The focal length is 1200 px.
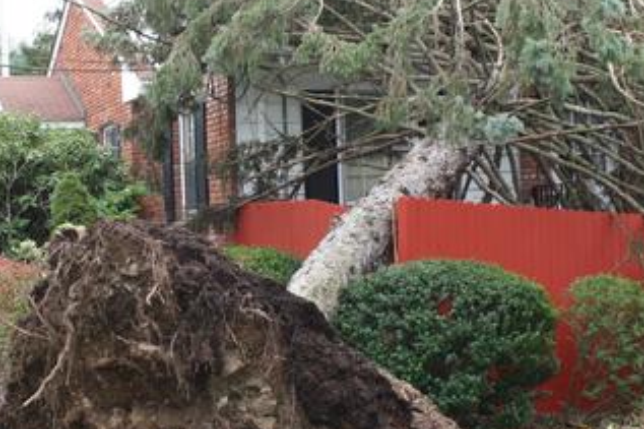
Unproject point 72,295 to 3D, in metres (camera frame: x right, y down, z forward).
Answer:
(-1.63, 0.53, 7.75)

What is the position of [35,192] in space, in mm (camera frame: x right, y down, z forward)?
(-3834, -299, 15869)

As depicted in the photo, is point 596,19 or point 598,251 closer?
point 596,19

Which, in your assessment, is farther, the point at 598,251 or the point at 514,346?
the point at 598,251

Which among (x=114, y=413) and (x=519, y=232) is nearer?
(x=114, y=413)

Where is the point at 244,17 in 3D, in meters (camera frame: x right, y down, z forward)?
(-0.68, -1.74, 10.59)

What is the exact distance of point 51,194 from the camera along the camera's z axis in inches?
613

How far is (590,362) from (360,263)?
2.23 metres

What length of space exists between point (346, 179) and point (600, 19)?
6733mm

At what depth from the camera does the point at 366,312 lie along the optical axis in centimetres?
1011

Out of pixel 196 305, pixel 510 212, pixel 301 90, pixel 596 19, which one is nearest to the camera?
pixel 196 305

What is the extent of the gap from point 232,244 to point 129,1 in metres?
3.14

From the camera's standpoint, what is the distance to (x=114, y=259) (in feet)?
25.3

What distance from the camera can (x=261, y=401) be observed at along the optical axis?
7756 millimetres

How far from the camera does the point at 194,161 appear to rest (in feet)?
53.2

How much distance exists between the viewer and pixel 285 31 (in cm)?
1095

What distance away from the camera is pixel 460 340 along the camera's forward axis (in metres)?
9.78

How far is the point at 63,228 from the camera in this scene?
8308 mm

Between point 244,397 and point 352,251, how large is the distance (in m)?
3.32

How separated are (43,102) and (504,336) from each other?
635 inches

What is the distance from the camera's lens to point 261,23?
10.7 metres

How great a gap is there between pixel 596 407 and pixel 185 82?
491 cm

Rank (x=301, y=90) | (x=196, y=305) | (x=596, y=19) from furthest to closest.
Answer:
(x=301, y=90) → (x=596, y=19) → (x=196, y=305)
